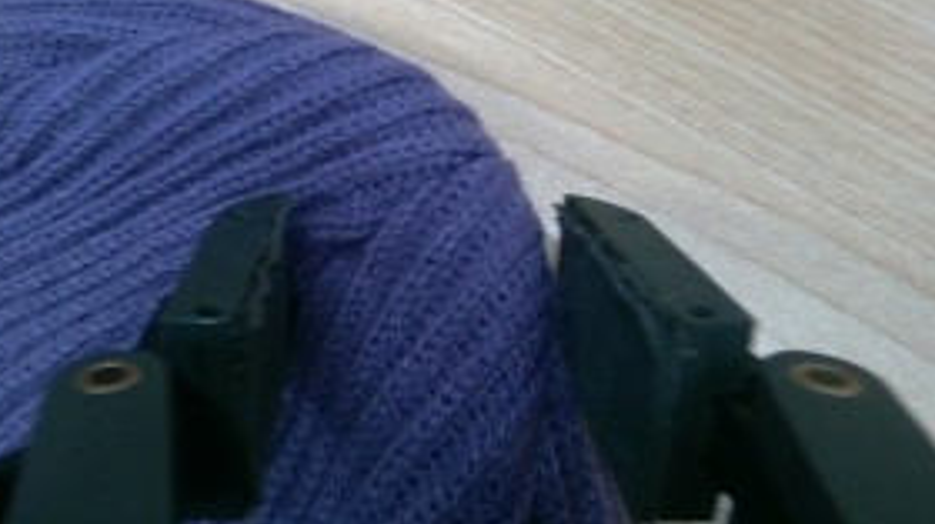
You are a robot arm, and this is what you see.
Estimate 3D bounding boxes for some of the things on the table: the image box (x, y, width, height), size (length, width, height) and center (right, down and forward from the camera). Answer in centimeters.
- black plastic part: [558, 197, 197, 324], [4.2, 1.6, 3.3], [2.2, 1.0, 10.0] cm

